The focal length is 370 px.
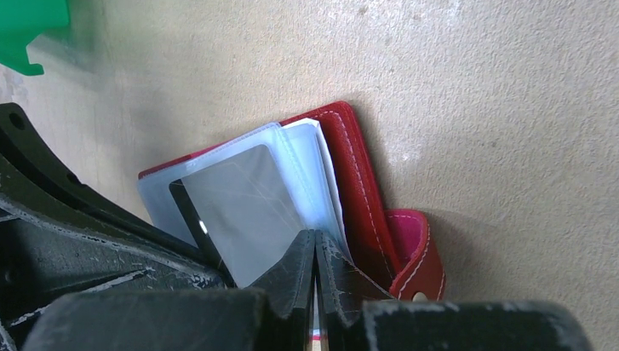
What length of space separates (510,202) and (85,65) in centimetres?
24.3

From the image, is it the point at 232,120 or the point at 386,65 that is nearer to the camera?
the point at 386,65

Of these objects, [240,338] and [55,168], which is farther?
[55,168]

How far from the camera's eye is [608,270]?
0.10 meters

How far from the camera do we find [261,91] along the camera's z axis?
149mm

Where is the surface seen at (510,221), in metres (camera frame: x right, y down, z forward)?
(0.060, 0.014, 0.107)

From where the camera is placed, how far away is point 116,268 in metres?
0.16

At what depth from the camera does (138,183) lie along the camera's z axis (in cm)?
20.4

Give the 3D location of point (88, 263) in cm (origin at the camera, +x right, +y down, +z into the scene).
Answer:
(-9.0, 3.6, 15.3)

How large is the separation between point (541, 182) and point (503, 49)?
0.04 m

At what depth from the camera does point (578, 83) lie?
0.09 m

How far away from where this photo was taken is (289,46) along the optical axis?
13.4cm

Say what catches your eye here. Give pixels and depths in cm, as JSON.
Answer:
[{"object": "green bin", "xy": [6, 10], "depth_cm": 19.4}]

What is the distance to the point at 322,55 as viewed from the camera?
0.13 meters

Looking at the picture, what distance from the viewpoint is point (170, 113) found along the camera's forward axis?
0.19m

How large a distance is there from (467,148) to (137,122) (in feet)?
0.59

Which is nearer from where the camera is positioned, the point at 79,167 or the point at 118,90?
the point at 118,90

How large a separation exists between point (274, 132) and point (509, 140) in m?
0.08
